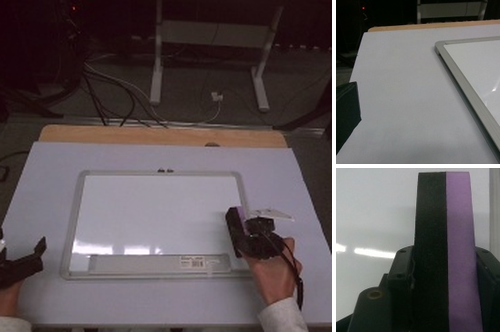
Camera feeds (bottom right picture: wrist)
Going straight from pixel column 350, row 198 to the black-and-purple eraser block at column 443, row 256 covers 150mm.
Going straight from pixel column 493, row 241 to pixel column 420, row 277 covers 106mm.
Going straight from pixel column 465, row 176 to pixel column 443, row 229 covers 43mm.
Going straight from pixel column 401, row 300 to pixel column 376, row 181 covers 170mm.
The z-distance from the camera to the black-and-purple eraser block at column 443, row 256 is 90mm.
